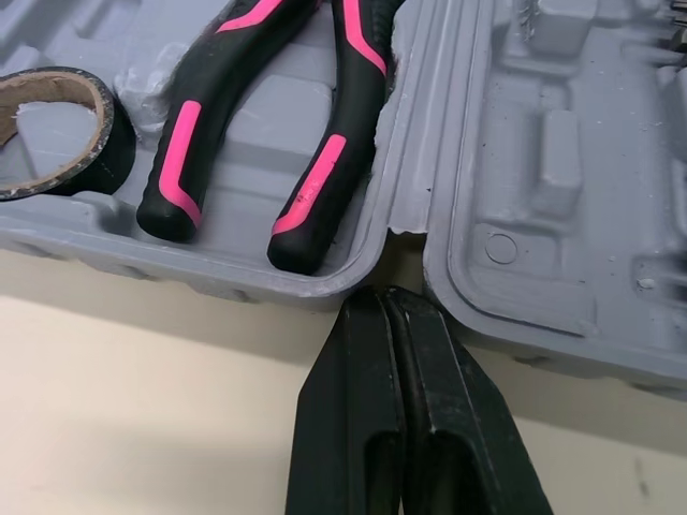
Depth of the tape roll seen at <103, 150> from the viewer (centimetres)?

9.9 centimetres

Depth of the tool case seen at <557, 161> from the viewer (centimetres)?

10.1 centimetres

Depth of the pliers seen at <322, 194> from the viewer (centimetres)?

9.1 centimetres

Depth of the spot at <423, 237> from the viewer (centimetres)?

8.8 centimetres

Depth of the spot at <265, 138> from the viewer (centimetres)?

11.0 centimetres

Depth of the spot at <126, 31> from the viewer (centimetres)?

12.8 centimetres

